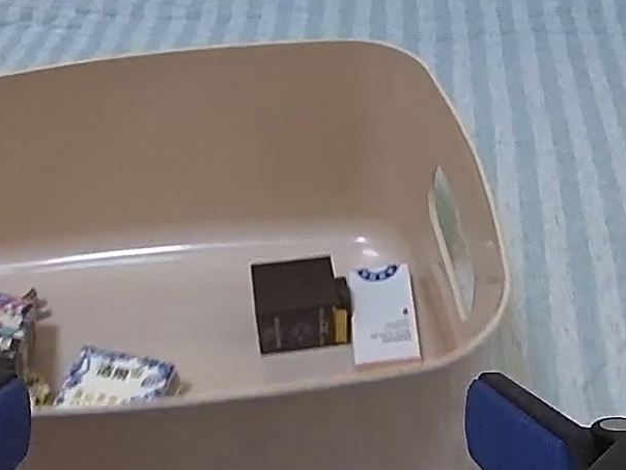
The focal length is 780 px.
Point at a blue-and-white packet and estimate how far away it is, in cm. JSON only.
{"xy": [119, 377], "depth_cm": 33.7}
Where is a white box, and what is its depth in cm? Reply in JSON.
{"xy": [383, 314], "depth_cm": 36.3}
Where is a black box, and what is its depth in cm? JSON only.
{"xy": [297, 304], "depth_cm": 35.5}
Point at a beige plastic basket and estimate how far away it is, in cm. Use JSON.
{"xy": [98, 89], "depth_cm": 37.7}
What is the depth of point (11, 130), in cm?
38.5
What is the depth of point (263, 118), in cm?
38.6
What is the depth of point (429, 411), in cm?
23.1
